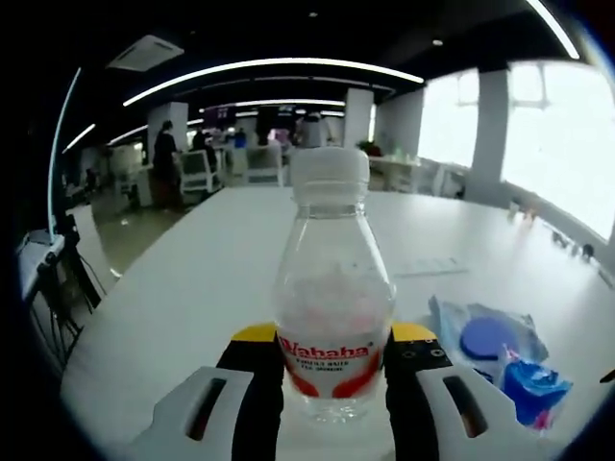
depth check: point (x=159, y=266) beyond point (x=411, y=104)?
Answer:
No
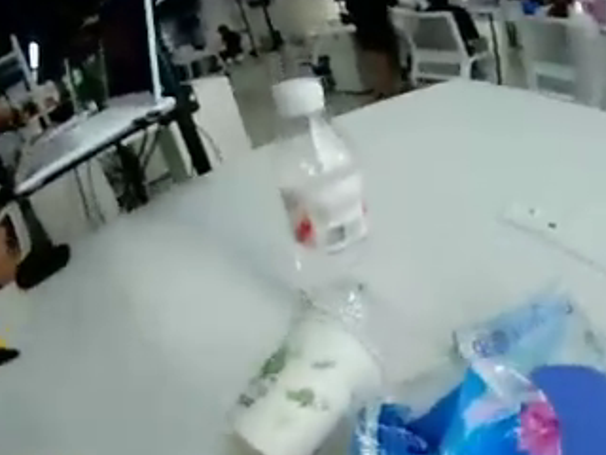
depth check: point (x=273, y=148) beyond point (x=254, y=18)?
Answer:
No
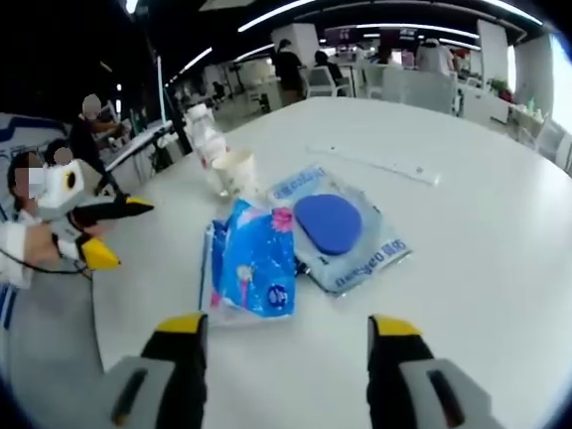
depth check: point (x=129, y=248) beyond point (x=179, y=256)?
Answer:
Yes
